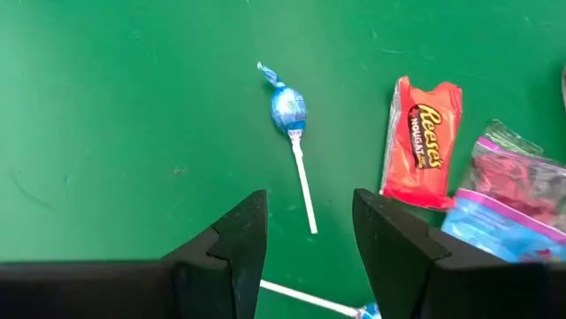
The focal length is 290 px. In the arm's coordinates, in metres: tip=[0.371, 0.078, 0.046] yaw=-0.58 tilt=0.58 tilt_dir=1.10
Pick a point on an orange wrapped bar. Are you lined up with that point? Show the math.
Orange wrapped bar: pixel (422, 142)
Going straight down, the gripper lands at: (308, 212)
Offset right in the picture: about 0.057 m
Offset up in the picture: about 0.034 m
Picture right, in the arm's axes = (cos(yaw), sin(yaw)) = (cos(-0.58), sin(-0.58)) = (0.836, -0.548)
Picture up, in the arm's axes = (-sin(yaw), cos(yaw)) = (0.548, 0.836)
Move = offset right * picture right + offset up * picture up = 0.057 * (0.836, -0.548) + 0.034 * (0.548, 0.836) = (0.066, -0.003) m
New position = tip + move = (0.371, 0.078) + (0.066, -0.003) = (0.437, 0.075) m
Length of the move = sqrt(0.066^2 + (-0.003)^2) = 0.066 m
Lined up (within 0.02 m)? 0.066 >= 0.02, so no
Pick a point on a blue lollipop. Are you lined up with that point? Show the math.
Blue lollipop: pixel (289, 111)
Going straight down, the gripper lands at: (308, 212)
Offset right in the picture: about -0.010 m
Offset up in the picture: about 0.051 m
Picture right, in the arm's axes = (cos(yaw), sin(yaw)) = (cos(-0.58), sin(-0.58)) = (0.836, -0.548)
Picture up, in the arm's axes = (-sin(yaw), cos(yaw)) = (0.548, 0.836)
Move = offset right * picture right + offset up * picture up = -0.010 * (0.836, -0.548) + 0.051 * (0.548, 0.836) = (0.020, 0.048) m
New position = tip + move = (0.371, 0.078) + (0.020, 0.048) = (0.391, 0.126) m
Length of the move = sqrt(0.020^2 + 0.048^2) = 0.052 m
Lined up (within 0.02 m)? 0.052 >= 0.02, so no
